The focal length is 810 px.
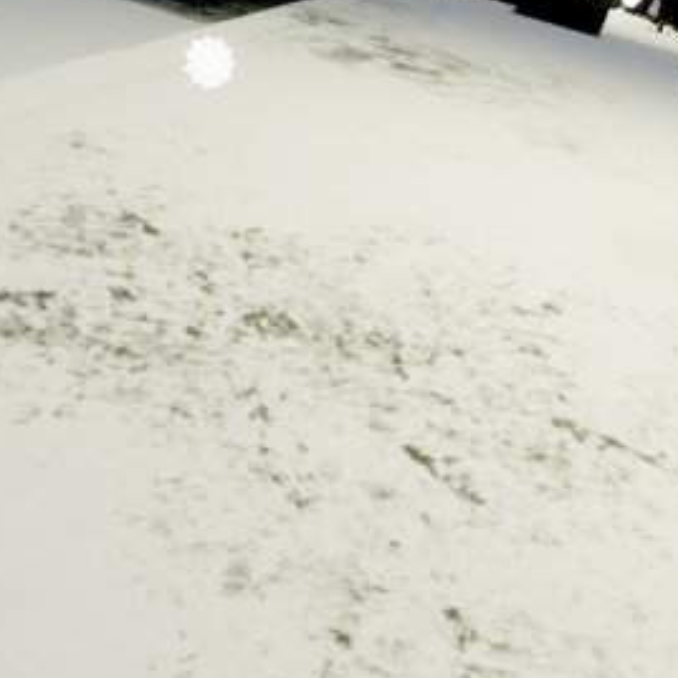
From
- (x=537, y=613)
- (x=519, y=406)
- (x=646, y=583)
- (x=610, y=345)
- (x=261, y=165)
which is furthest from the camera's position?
(x=261, y=165)

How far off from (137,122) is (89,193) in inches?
43.6

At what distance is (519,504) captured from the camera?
2404 millimetres

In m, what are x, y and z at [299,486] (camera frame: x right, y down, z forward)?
(-0.11, 0.41, 2.18)

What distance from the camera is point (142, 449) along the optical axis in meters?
2.13

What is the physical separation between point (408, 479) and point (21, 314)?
1.32 meters

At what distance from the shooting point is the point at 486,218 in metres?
4.60

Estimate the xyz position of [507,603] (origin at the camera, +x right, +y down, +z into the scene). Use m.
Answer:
(0.41, 0.67, 2.02)

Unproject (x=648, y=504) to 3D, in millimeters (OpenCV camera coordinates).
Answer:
(937, 527, 2601)

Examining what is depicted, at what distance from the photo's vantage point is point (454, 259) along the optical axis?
3.98 metres

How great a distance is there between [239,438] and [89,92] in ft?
10.4

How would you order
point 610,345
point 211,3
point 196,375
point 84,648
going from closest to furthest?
point 84,648, point 196,375, point 610,345, point 211,3

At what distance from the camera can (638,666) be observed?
1967mm

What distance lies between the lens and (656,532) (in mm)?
2487

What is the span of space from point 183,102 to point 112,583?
3.90 metres

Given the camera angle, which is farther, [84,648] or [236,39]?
[236,39]

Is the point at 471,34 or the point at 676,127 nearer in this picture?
the point at 676,127

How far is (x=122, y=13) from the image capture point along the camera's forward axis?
8077 millimetres

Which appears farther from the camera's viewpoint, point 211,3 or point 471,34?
point 471,34

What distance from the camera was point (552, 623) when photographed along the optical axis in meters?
2.01

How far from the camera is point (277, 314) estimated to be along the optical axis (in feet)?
9.79

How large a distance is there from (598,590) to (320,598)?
30.8 inches

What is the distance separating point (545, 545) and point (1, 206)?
2.37 meters
